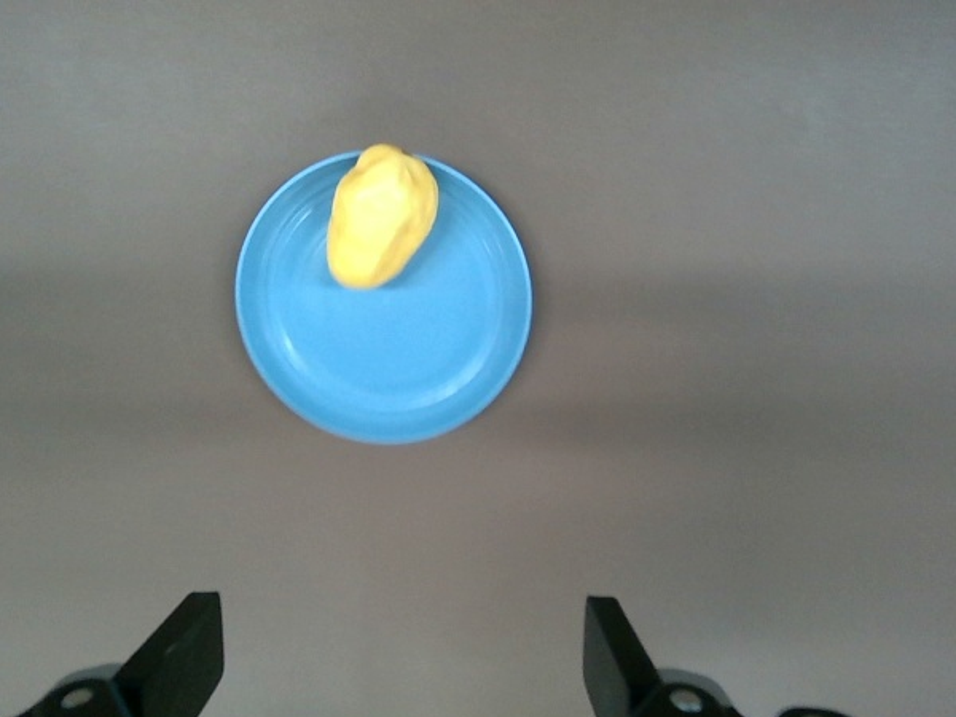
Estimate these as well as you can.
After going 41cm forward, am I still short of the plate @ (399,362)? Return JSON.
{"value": false}
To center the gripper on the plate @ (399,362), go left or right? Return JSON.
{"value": "left"}
